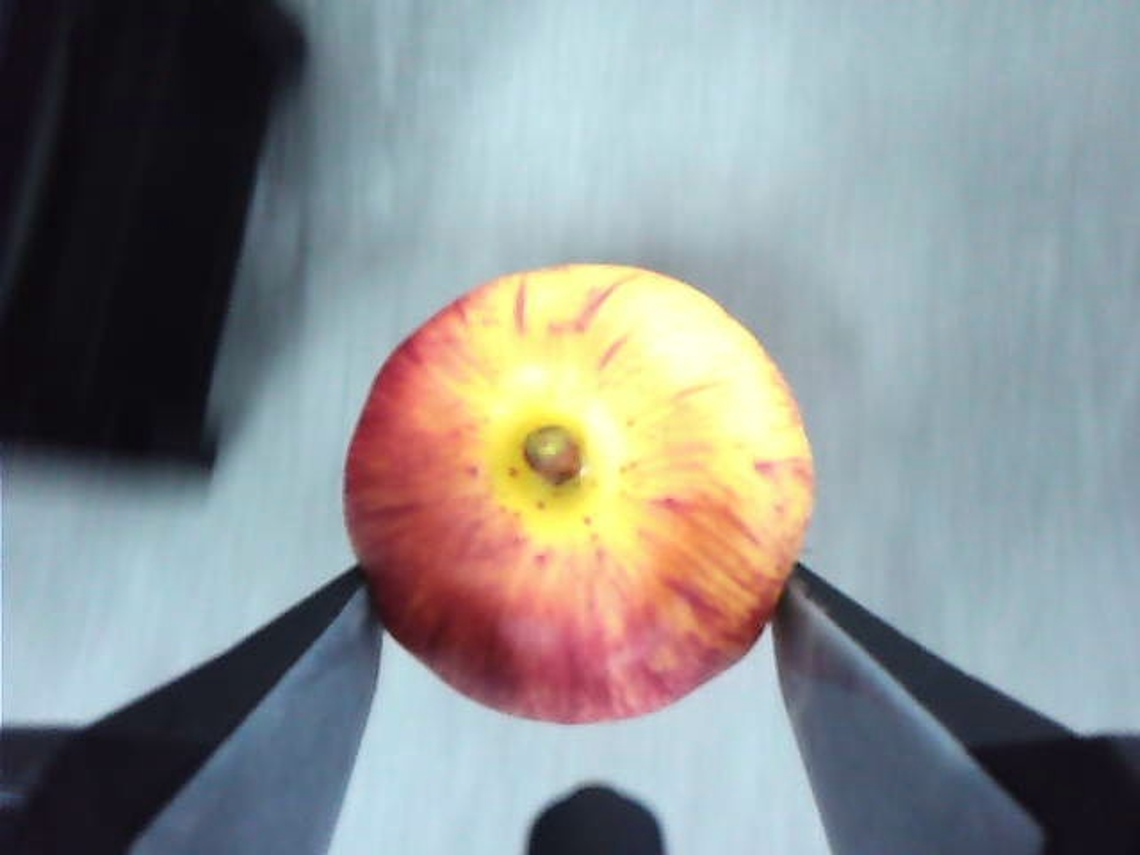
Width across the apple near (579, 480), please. 62 mm
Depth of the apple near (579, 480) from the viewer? 103 mm
